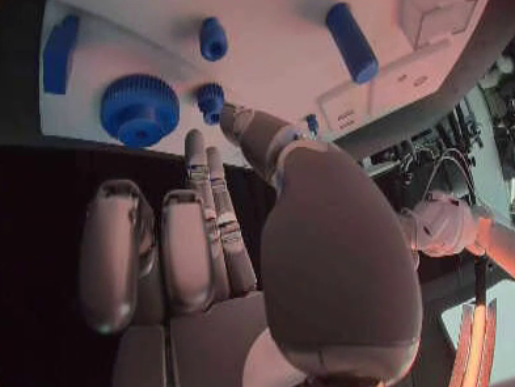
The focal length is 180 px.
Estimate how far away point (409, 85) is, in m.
0.177
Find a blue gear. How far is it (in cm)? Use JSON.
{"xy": [139, 110], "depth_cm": 9.6}
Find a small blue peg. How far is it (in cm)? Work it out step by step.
Pixel: (211, 42)
Endpoints: (213, 17), (213, 61)
Size in the image = 61 − 17 = 44 px
Real size ≈ 1.8 cm
Depth = focal length × real size / size in the image = 180 × 1.8 / 44 = 7.4 cm
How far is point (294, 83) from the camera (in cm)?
14.4
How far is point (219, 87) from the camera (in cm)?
12.0
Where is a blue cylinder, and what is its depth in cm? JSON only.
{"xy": [351, 41], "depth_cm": 7.2}
